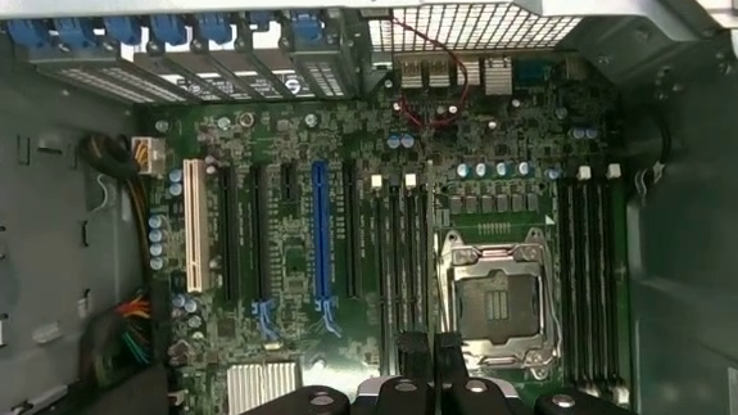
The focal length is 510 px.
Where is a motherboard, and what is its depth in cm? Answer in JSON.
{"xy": [324, 230], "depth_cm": 33.6}
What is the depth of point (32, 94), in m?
0.243
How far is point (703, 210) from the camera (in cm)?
25.7
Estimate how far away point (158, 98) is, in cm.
31.8
